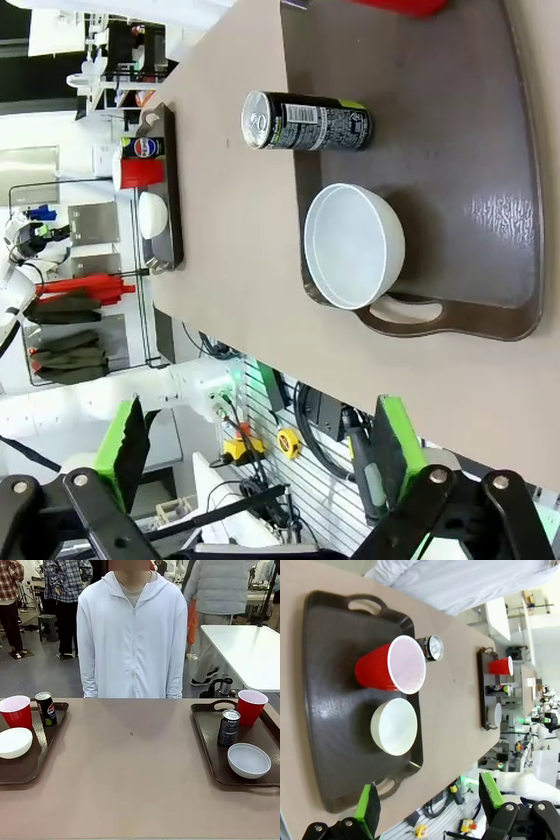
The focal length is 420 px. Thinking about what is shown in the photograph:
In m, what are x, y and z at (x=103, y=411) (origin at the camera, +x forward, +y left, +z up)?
(0.921, 0.421, -0.315)

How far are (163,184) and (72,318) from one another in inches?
138.10

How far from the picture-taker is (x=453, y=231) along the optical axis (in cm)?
33.1

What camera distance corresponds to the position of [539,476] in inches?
10.68

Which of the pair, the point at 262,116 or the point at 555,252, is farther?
the point at 262,116

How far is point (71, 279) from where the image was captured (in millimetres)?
3845

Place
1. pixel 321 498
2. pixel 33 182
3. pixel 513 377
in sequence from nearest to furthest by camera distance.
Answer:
pixel 513 377
pixel 321 498
pixel 33 182

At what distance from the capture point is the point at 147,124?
3.319ft

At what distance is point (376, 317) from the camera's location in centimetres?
38.7

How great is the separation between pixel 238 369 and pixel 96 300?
3421 mm

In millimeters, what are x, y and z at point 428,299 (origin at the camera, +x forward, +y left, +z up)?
(362, -132, -17)

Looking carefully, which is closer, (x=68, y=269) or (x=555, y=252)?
(x=555, y=252)

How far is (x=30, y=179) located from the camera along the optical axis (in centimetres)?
370.0

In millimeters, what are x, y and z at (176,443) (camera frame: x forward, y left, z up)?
(4565, 1182, -1890)

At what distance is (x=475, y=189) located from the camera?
12.03 inches

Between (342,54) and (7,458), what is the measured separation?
190.19 inches

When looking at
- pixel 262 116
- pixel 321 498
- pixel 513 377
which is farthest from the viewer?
pixel 321 498

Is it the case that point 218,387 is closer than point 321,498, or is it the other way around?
point 321,498

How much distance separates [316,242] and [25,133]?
173.27 inches

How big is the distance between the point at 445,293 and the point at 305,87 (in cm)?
28.2

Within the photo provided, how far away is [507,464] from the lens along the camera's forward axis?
29.9 cm

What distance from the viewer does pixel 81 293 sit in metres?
3.930

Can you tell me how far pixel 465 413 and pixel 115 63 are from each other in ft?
10.703
